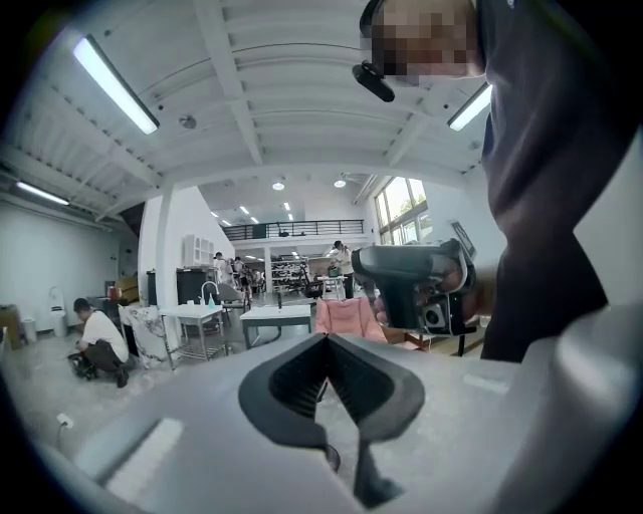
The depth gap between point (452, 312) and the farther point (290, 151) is 173 cm.
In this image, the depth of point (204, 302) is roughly 170 cm.
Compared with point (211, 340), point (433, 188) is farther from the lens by 155 cm.
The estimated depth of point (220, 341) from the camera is 173 cm.
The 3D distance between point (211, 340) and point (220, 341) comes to 15 cm.
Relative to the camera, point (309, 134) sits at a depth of 163 cm.
